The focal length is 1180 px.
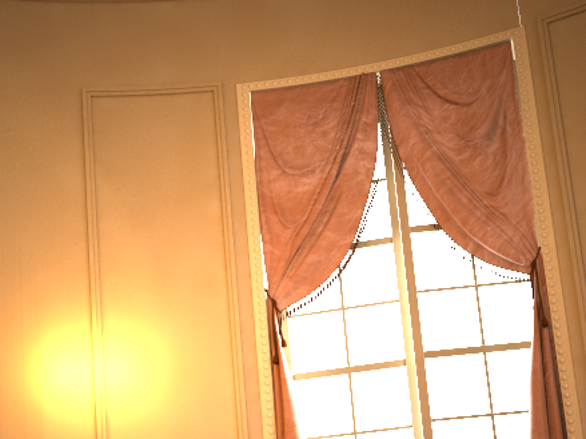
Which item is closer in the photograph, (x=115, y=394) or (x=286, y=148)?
(x=115, y=394)

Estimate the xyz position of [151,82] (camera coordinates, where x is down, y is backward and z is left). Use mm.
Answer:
(-684, -6033, 712)

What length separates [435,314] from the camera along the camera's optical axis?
5598 mm

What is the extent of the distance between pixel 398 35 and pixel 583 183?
123cm

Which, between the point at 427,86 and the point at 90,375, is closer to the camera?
the point at 90,375

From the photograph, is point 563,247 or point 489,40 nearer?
point 563,247

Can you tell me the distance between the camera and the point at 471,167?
18.6ft

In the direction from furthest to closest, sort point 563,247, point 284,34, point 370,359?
point 284,34 → point 370,359 → point 563,247

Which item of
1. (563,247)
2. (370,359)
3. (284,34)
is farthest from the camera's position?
(284,34)

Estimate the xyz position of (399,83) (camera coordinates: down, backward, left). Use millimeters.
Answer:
(-658, -5906, -520)

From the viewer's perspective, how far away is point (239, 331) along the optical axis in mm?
5582

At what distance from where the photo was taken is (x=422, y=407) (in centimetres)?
544

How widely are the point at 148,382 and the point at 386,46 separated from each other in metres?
2.03

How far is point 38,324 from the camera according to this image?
5.50 meters

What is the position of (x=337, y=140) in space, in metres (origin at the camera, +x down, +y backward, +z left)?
(-0.38, -5.87, -0.21)

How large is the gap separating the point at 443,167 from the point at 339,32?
3.01 ft

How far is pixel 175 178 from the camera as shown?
19.2 ft

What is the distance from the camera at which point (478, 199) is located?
5601 mm

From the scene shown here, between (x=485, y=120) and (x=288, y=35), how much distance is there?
1139 millimetres

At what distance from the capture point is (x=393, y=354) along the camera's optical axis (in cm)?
568

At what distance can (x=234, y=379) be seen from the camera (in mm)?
5528

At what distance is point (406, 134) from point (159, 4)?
146cm

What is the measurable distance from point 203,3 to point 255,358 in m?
1.88
